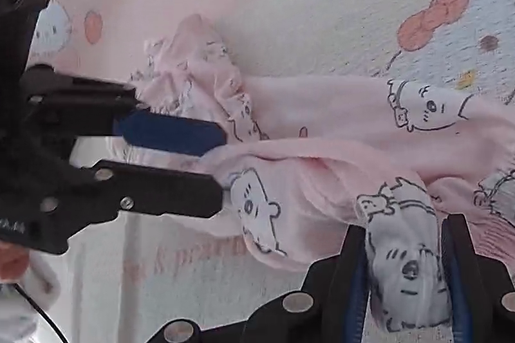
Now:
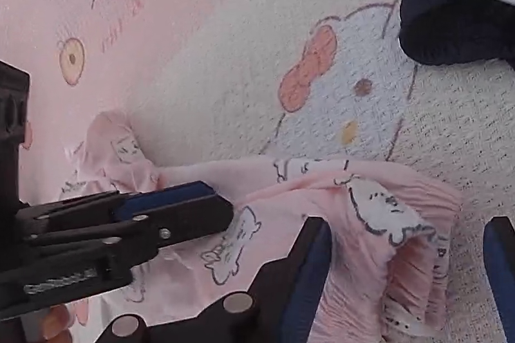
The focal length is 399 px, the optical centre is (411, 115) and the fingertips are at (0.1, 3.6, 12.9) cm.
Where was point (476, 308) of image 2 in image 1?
out of view
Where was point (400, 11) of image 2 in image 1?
out of view
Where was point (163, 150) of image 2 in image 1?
[255, 59]
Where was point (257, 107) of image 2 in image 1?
[372, 40]
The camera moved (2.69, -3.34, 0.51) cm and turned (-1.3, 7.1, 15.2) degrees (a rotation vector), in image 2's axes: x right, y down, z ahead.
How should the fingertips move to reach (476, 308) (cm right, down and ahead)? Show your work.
Same point in image 1: out of view, so can't triangulate
Depth ~ 14.1 cm
Right of the camera ~ 2.5 cm
Down from the camera ~ 7.5 cm
Offset = (right, down, depth) - fingertips = (2.5, 7.5, 14.1) - (0.1, 3.6, 12.9) = (2.4, 3.9, 1.2) cm
Between the fingers? no
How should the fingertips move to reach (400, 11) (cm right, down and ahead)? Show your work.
Same point in image 1: out of view, so can't triangulate
Depth ~ 18.2 cm
Right of the camera = (x - centre x) * depth / focal length = (400 - 411) * 18.2 / 399 = -0.5 cm
Down from the camera = (y - centre y) * depth / focal length = (11 - 115) * 18.2 / 399 = -4.7 cm
Offset = (right, down, depth) - fingertips = (-0.5, -4.7, 18.2) - (0.1, 3.6, 12.9) = (-0.6, -8.3, 5.3) cm
Between the fingers? no
